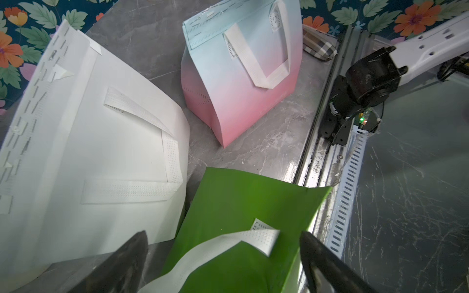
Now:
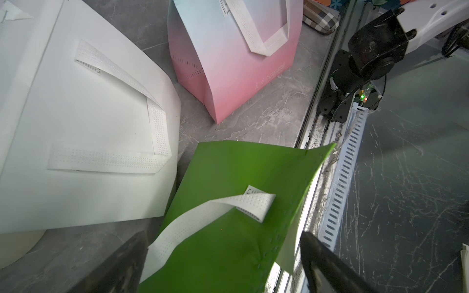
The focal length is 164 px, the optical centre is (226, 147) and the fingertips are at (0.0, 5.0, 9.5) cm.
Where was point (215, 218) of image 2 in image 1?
[226, 249]
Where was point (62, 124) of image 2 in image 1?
[93, 162]
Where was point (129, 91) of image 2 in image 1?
[147, 126]
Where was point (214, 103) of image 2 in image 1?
[221, 131]
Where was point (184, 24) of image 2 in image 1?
[197, 68]
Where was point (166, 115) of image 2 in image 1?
[178, 144]
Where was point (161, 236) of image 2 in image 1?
[177, 265]
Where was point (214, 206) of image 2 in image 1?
[225, 240]
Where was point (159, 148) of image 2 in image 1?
[172, 175]
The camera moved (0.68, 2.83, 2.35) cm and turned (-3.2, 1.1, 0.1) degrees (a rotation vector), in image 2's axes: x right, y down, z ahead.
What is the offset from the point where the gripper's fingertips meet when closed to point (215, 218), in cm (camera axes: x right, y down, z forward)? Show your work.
Same point in image 1: (226, 249)
Lens distortion: small, but non-square pixels can throw off triangulation
Depth ≈ 15.2 cm
Right of the camera ≈ -1.0 cm
Down from the camera ≈ 6.2 cm
From the fingertips = (right, down, depth) - fingertips = (-1.0, 6.2, 15.2) - (0.0, 5.0, 9.5) = (-1.0, 1.2, 5.7) cm
Between the fingers? no
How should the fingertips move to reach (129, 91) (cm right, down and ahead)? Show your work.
Same point in image 1: (147, 126)
Lens distortion: small, but non-square pixels can throw off triangulation
Depth ≈ 23.6 cm
Right of the camera ≈ -13.9 cm
Down from the camera ≈ -7.5 cm
From the fingertips = (right, down, depth) - fingertips = (-13.9, -7.5, 23.6) - (0.0, 5.0, 9.5) = (-13.9, -12.5, 14.1) cm
Between the fingers? no
